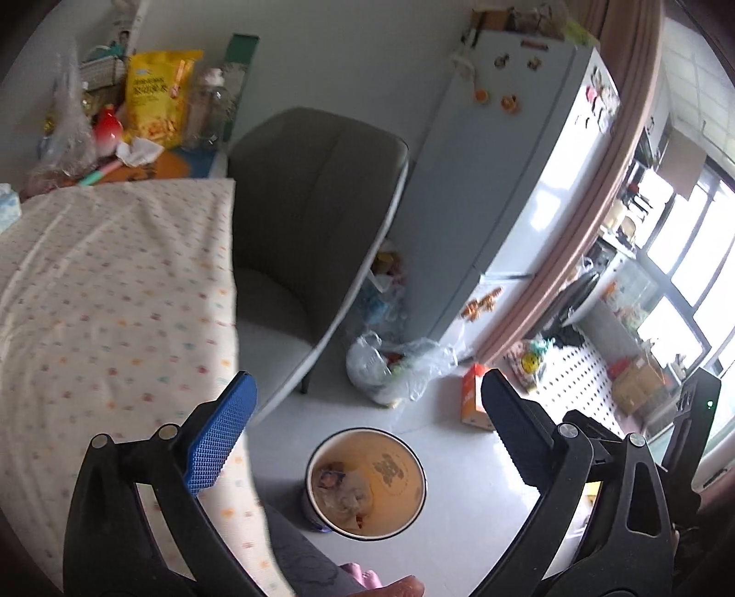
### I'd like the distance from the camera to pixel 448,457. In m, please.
Pixel 448,457 lies at roughly 0.957 m from the camera.

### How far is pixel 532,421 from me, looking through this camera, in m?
Pixel 532,421 is at a depth of 0.071 m.

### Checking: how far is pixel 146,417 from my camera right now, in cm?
From the lens, pixel 146,417 is about 15.1 cm away.

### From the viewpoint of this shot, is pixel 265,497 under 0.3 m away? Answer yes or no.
no

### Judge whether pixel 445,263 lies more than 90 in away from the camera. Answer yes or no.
no

